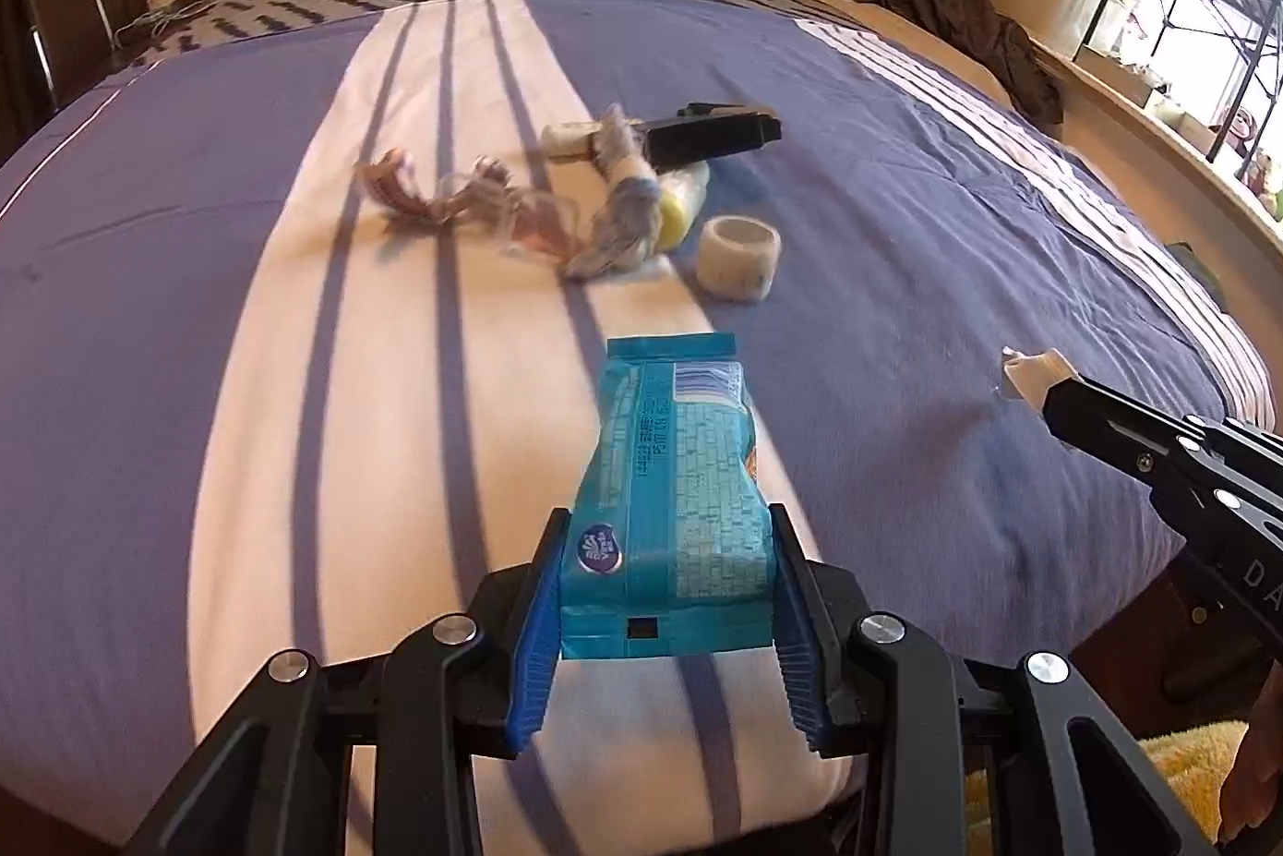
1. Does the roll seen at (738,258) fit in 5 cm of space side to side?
yes
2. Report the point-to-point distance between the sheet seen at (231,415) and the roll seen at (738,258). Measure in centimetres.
21.0 cm
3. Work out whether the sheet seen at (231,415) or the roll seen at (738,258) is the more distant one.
the roll
